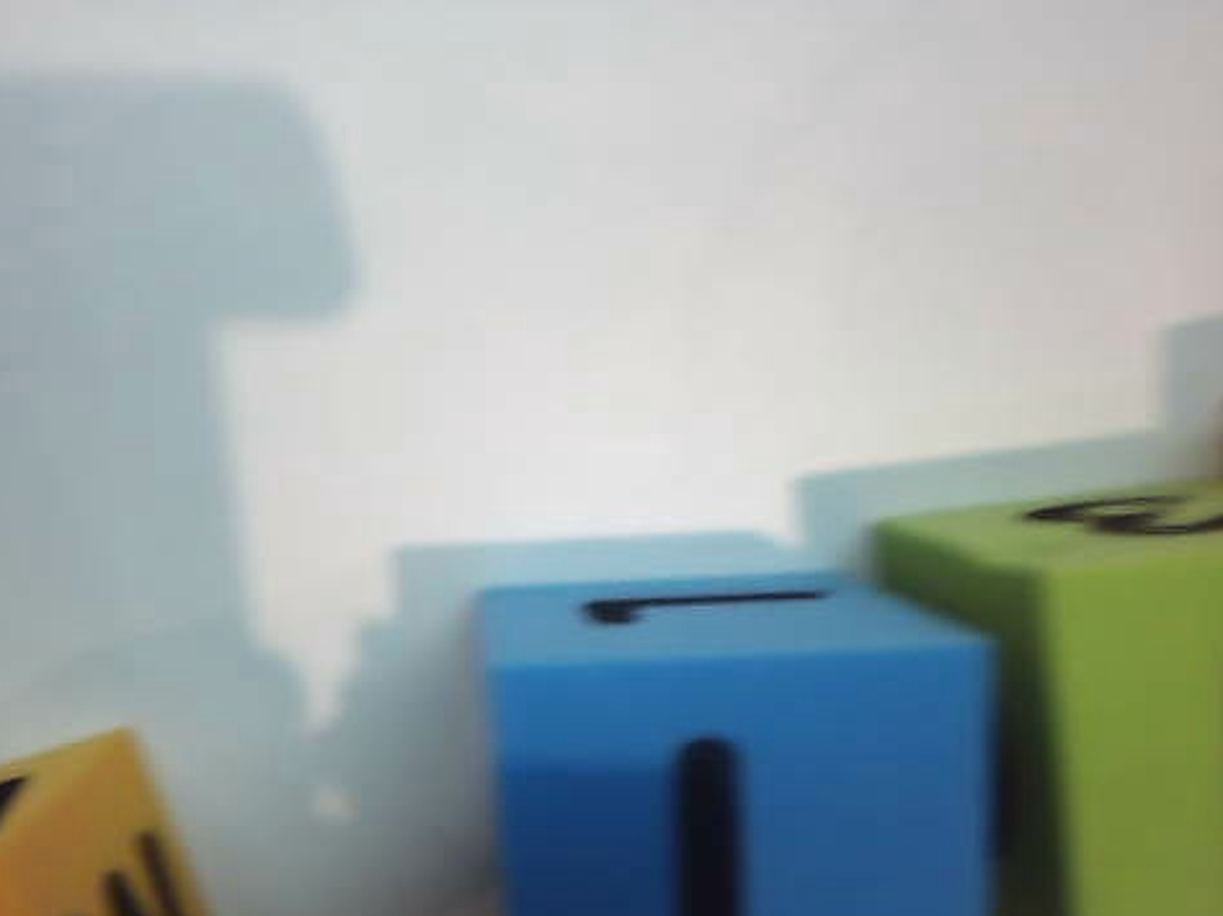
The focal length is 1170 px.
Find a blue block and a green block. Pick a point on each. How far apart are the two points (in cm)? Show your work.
Blue block: at (744, 759), depth ≈ 11.9 cm
Green block: at (1123, 605), depth ≈ 11.5 cm
Difference in the image plane ≈ 3.9 cm
Depth difference = 11.9 − 11.5 = 0.4 cm
Straight-line distance = √(difference in the image plane² + depth difference²) = √(3.9² + 0.4²) = 3.9 cm
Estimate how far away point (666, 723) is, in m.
0.118
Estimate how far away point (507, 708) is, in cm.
11.8
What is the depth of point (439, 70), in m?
0.155
